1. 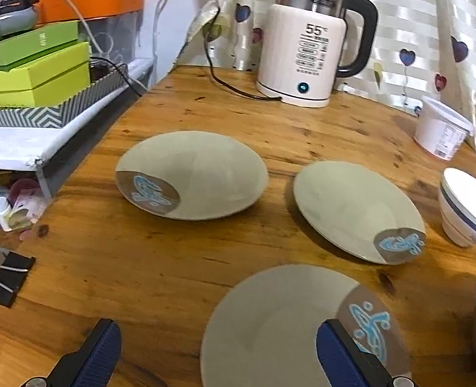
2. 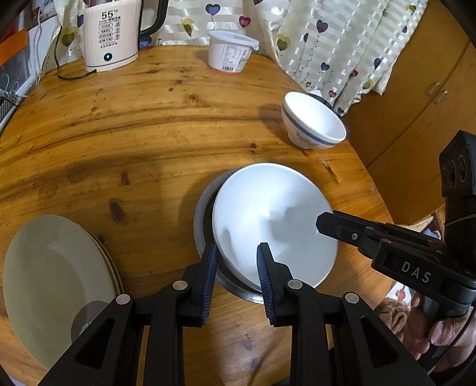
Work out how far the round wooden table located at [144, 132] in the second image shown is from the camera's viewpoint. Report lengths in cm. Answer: The distance between the lens and the round wooden table located at [144, 132] in the second image shown is 22.4 cm.
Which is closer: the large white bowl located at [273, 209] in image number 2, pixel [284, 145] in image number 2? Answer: Looking at the large white bowl located at [273, 209] in image number 2 and pixel [284, 145] in image number 2, the camera sits closer to the large white bowl located at [273, 209] in image number 2.
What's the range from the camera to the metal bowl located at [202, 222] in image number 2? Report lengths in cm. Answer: In camera coordinates, the metal bowl located at [202, 222] in image number 2 has a depth of 14.5 cm.
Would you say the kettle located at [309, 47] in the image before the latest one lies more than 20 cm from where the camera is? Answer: Yes
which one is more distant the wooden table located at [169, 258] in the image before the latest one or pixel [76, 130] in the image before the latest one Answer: Between the wooden table located at [169, 258] in the image before the latest one and pixel [76, 130] in the image before the latest one, the more distant from the lens is pixel [76, 130] in the image before the latest one.
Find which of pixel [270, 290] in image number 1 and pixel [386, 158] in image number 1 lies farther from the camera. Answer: Between pixel [270, 290] in image number 1 and pixel [386, 158] in image number 1, the greater distance from the camera belongs to pixel [386, 158] in image number 1.
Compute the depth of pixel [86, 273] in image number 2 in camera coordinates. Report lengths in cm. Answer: Pixel [86, 273] in image number 2 is at a depth of 10.3 cm.
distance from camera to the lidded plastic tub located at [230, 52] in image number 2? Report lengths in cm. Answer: By my estimate, the lidded plastic tub located at [230, 52] in image number 2 is 32.7 cm from the camera.
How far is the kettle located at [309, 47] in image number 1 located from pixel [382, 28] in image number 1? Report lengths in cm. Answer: The distance separating the kettle located at [309, 47] in image number 1 and pixel [382, 28] in image number 1 is roughly 31.4 cm.
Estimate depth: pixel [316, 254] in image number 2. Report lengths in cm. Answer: The distance from the camera to pixel [316, 254] in image number 2 is 14.6 cm.
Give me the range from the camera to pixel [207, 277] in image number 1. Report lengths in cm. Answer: Pixel [207, 277] in image number 1 has a depth from the camera of 22.1 cm.
